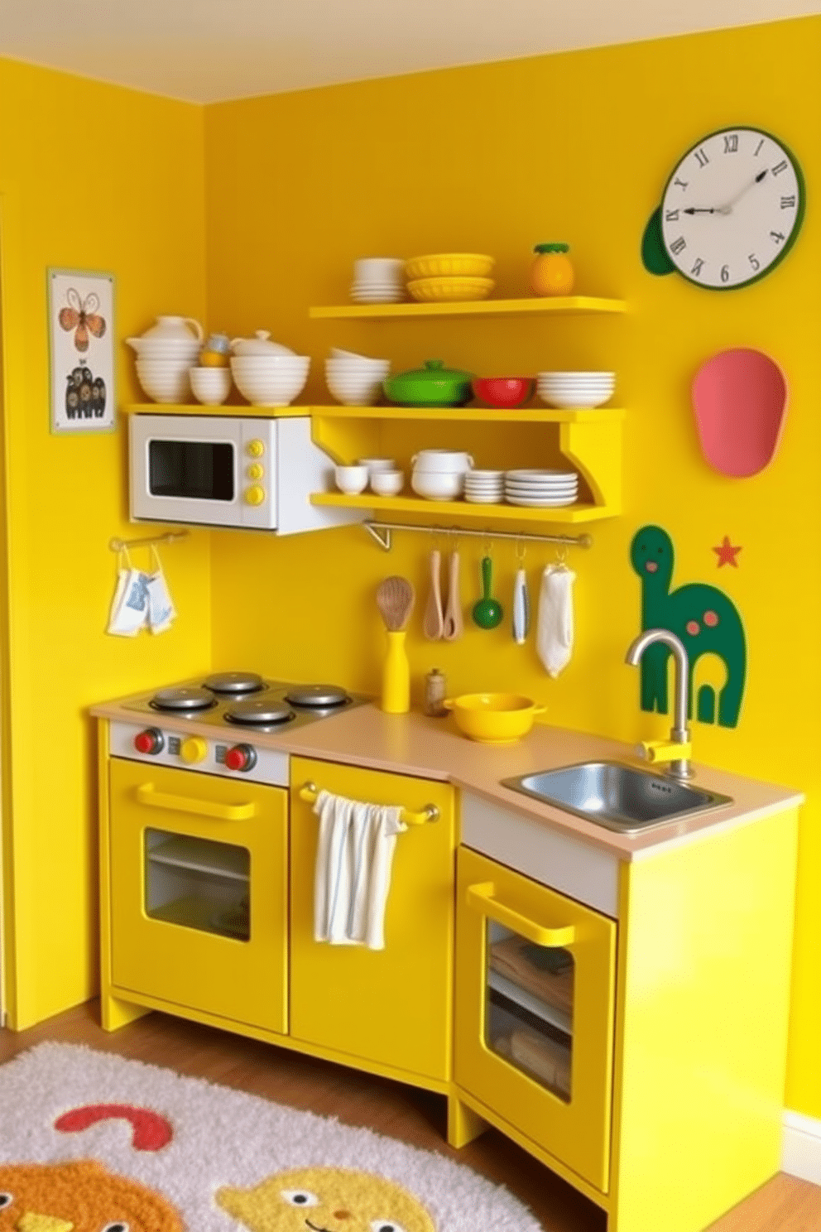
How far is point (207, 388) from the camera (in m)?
3.48
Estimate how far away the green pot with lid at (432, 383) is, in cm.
320.3
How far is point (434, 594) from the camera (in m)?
3.44
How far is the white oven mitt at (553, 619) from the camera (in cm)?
324.2
